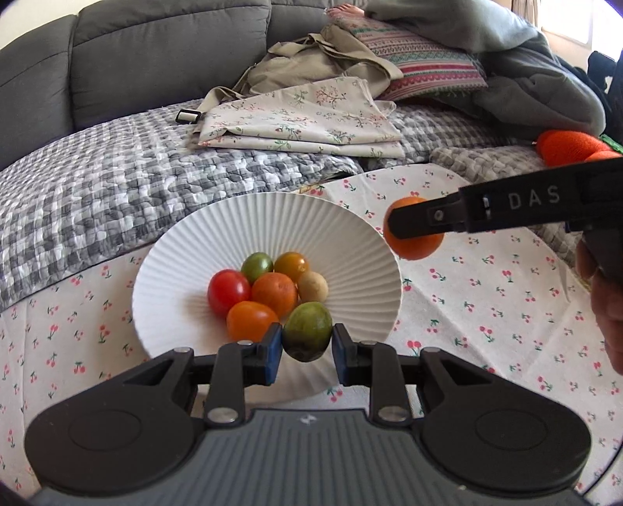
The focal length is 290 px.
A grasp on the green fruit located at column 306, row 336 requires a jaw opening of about 0.024 metres.
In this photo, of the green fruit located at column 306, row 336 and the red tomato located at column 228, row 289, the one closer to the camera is the green fruit.
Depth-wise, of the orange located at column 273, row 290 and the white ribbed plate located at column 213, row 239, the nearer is the orange.
